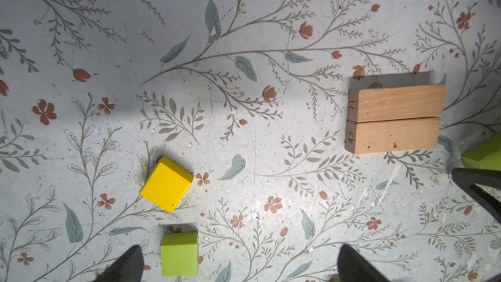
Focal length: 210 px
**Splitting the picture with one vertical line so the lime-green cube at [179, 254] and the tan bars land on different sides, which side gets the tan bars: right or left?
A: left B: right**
B: right

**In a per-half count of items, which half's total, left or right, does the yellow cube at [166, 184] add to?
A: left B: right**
A: left

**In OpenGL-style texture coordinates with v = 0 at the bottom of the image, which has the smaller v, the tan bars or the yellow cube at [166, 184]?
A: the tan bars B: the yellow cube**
B: the yellow cube

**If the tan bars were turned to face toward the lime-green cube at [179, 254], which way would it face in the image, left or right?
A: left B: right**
A: left

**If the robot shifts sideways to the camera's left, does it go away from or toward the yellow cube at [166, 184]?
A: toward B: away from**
A: toward

